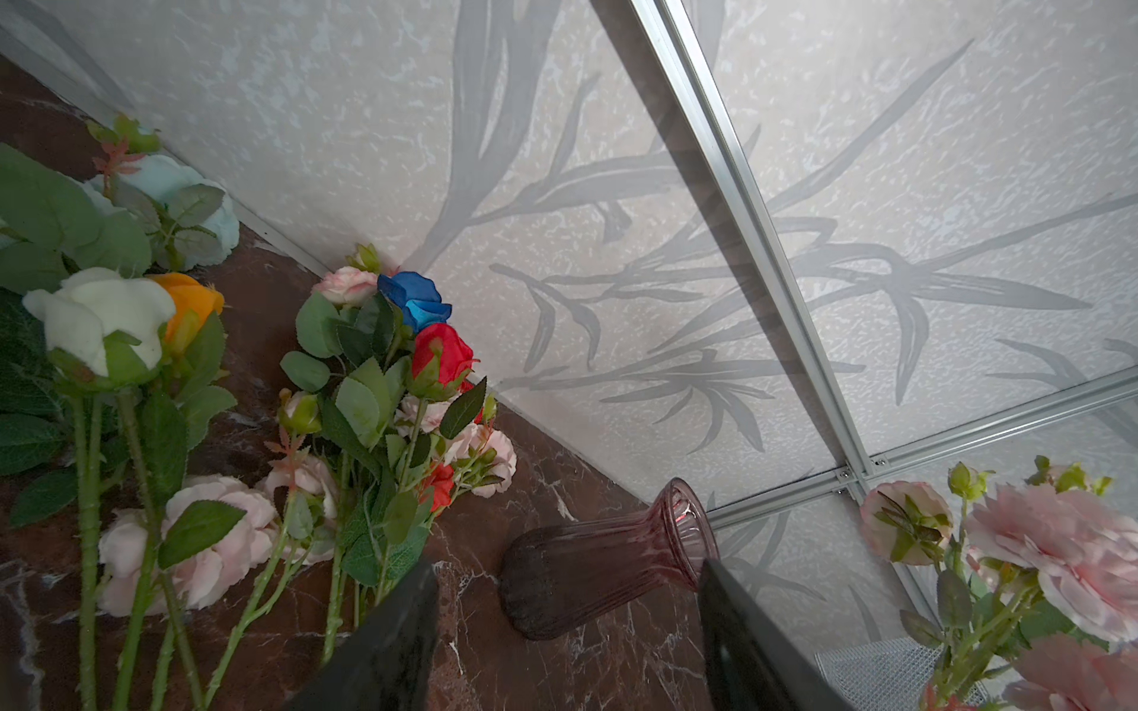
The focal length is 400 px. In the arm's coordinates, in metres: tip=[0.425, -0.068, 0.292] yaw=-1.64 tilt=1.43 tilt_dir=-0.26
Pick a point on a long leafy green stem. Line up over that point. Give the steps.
Long leafy green stem: at (128, 418)
Spot straight below the gripper: below the picture
Error right in the picture ≈ -0.093 m
Error up in the picture ≈ 0.110 m
Picture right, in the arm's axes = (cos(yaw), sin(yaw)) = (cos(-1.64), sin(-1.64)) = (-0.069, -0.998)
Picture up, in the arm's axes = (-sin(yaw), cos(yaw)) = (0.998, -0.069)
Move = error right * picture right + error up * picture up = -0.093 * (-0.069, -0.998) + 0.110 * (0.998, -0.069) = (0.116, 0.085) m
New position = tip + move = (0.425, -0.068) + (0.116, 0.085) = (0.541, 0.017) m
Distance to move = sqrt(0.116^2 + 0.085^2) = 0.144 m
Lined up already (within 0.02 m)? 0.144 >= 0.02, so no
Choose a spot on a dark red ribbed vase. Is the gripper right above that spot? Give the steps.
Dark red ribbed vase: at (578, 569)
Spot straight below the gripper: below the picture
Error right in the picture ≈ 0.249 m
Error up in the picture ≈ 0.133 m
Picture right, in the arm's axes = (cos(yaw), sin(yaw)) = (cos(-1.64), sin(-1.64)) = (-0.069, -0.998)
Picture up, in the arm's axes = (-sin(yaw), cos(yaw)) = (0.998, -0.069)
Move = error right * picture right + error up * picture up = 0.249 * (-0.069, -0.998) + 0.133 * (0.998, -0.069) = (0.116, -0.258) m
New position = tip + move = (0.425, -0.068) + (0.116, -0.258) = (0.541, -0.326) m
Distance to move = sqrt(0.116^2 + (-0.258)^2) = 0.283 m
Lined up (within 0.02 m)? 0.283 >= 0.02, so no
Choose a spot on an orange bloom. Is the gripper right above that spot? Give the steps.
Orange bloom: at (199, 300)
Spot straight below the gripper: below the picture
Error right in the picture ≈ -0.112 m
Error up in the picture ≈ 0.196 m
Picture right, in the arm's axes = (cos(yaw), sin(yaw)) = (cos(-1.64), sin(-1.64)) = (-0.069, -0.998)
Picture up, in the arm's axes = (-sin(yaw), cos(yaw)) = (0.998, -0.069)
Move = error right * picture right + error up * picture up = -0.112 * (-0.069, -0.998) + 0.196 * (0.998, -0.069) = (0.203, 0.098) m
New position = tip + move = (0.425, -0.068) + (0.203, 0.098) = (0.628, 0.030) m
Distance to move = sqrt(0.203^2 + 0.098^2) = 0.225 m
Lined up (within 0.02 m)? 0.225 >= 0.02, so no
